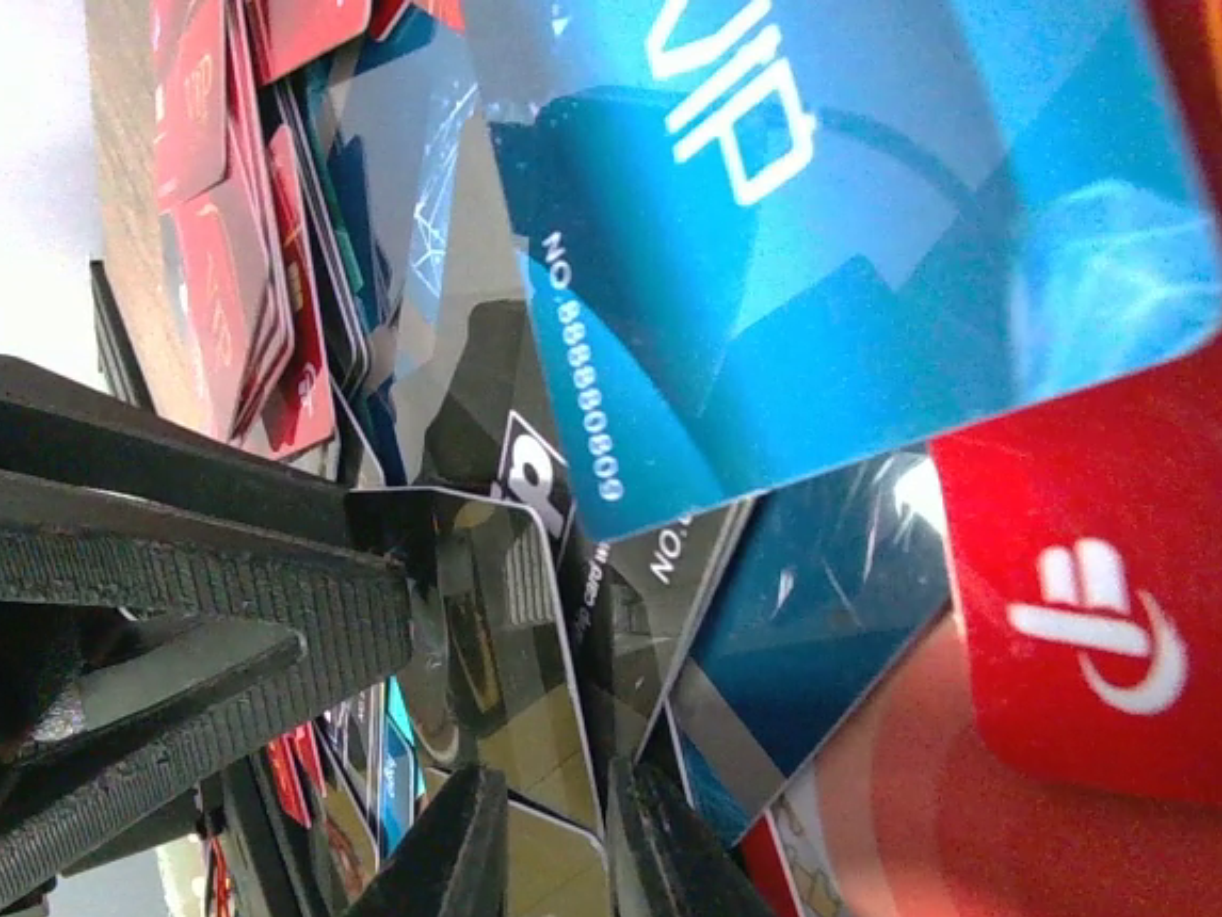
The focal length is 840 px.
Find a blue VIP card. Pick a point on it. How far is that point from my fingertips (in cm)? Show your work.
Where the fingertips would meet: at (559, 812), depth ≈ 9.5 cm
Blue VIP card: at (832, 233), depth ≈ 5.8 cm
Ahead = object depth - fingertip depth = 5.8 - 9.5 = -3.7 cm
Right of the fingertips ≈ 1.9 cm
Down from the fingertips ≈ -5.4 cm
Distance = √(ahead² + right² + down²) = √((-3.7)² + 1.9² + (-5.4)²) = 6.8 cm
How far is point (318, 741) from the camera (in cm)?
21.3
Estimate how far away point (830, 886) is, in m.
0.076
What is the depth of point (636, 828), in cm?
7.8
